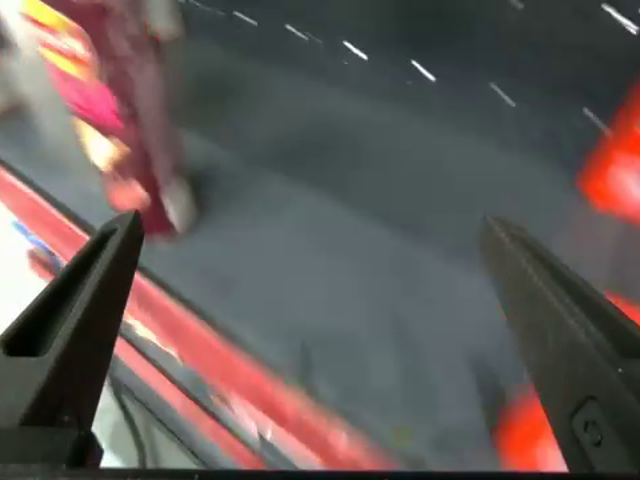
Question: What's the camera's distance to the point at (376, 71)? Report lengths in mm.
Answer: I'd estimate 439 mm.

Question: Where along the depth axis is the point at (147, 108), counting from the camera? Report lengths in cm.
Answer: Around 27.2 cm.

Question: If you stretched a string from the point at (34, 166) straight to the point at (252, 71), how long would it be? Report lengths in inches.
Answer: Around 10.2 in.

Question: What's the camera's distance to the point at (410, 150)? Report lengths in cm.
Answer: Around 41.7 cm.

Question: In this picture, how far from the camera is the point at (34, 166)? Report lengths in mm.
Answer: I'd estimate 406 mm.

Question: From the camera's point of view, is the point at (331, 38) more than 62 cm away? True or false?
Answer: False.

